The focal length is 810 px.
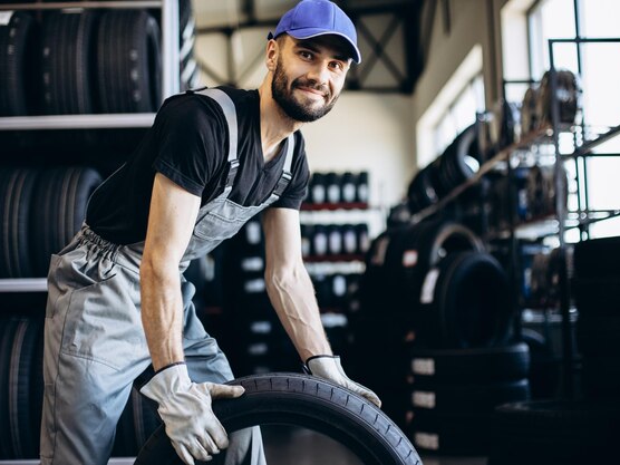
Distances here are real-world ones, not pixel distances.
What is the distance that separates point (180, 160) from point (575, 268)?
2530 millimetres

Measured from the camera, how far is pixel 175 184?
1.86 meters

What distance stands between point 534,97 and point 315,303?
3.54m

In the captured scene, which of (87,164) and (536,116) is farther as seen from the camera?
(536,116)

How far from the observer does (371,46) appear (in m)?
13.4

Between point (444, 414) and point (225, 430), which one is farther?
point (444, 414)

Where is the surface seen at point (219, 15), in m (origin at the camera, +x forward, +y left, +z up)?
(13.33, 1.49, 3.56)

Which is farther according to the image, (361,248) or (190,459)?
(361,248)

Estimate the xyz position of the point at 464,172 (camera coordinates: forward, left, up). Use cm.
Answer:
(730, -138, 54)

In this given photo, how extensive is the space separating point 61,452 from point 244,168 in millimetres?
846

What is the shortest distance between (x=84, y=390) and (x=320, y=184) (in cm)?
864

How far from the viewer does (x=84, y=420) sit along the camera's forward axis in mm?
2043

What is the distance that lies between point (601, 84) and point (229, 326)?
4516mm

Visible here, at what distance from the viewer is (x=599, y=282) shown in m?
3.67

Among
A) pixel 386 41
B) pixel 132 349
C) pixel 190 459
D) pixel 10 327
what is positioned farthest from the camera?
pixel 386 41

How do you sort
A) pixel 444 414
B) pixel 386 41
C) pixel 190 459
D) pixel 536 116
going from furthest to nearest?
pixel 386 41 → pixel 536 116 → pixel 444 414 → pixel 190 459

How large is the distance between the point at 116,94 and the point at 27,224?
646mm

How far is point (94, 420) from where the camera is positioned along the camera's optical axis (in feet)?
6.75

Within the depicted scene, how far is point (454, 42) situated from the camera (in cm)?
1027

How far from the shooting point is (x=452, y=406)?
4.41m

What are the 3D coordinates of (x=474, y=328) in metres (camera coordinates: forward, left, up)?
(5.07, -1.02, -0.60)

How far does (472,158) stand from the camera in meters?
7.78

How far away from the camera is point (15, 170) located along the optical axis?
11.3 feet
